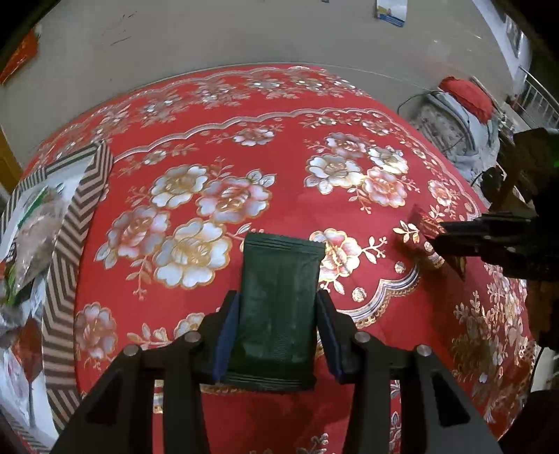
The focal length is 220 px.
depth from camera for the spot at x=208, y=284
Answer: Roughly 13.9 centimeters.
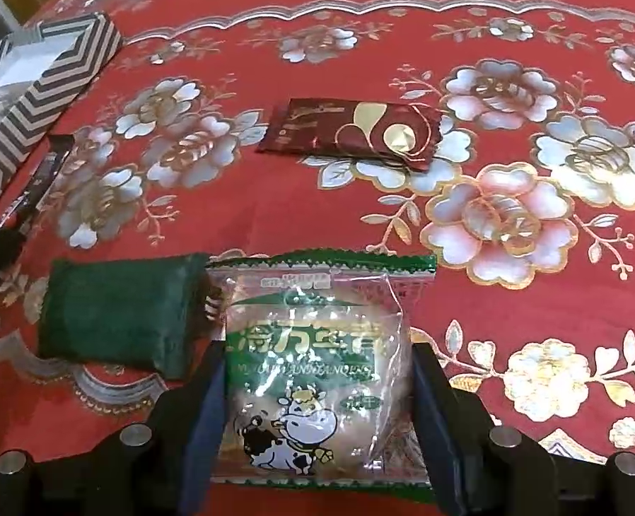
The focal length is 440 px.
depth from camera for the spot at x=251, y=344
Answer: Roughly 10.7 centimeters.
